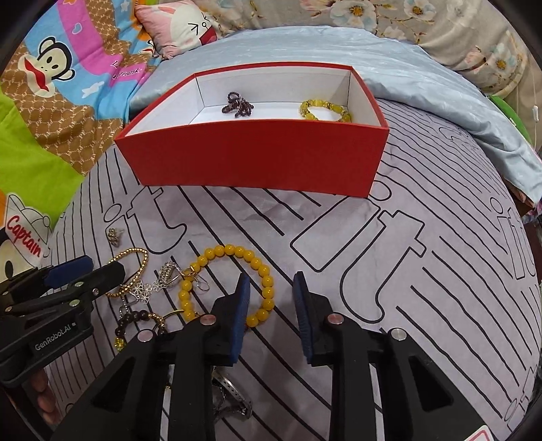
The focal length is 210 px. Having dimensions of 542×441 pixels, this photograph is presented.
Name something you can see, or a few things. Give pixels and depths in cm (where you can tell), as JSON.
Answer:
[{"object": "grey lined sheet", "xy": [423, 271], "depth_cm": 12.1}, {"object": "gold chain", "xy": [135, 267]}, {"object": "orange bead bracelet", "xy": [230, 275]}, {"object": "dark bead string", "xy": [237, 105]}, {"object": "yellow bracelet", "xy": [325, 110]}, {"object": "red box", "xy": [257, 159], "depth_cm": 14.6}]

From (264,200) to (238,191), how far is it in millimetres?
24

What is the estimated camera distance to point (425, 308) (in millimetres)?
108

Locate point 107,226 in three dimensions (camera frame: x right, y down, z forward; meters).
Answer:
(-0.173, -0.002, 0.172)

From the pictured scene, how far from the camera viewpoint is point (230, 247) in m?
0.141

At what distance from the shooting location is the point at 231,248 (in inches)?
5.57

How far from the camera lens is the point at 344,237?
0.469 feet

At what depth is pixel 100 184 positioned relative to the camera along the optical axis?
213mm

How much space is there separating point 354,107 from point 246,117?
13.8 centimetres

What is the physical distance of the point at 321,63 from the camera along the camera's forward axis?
206 mm

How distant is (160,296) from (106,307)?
0.062 m

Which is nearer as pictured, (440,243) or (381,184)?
(440,243)

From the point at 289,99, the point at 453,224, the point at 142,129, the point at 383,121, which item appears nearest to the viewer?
the point at 383,121

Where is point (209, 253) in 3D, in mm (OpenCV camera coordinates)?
(-44, 17, 142)

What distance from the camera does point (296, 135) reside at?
0.402ft

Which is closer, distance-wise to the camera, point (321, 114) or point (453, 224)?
point (453, 224)

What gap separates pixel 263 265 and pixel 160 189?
137 mm

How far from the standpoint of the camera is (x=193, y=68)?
351 millimetres
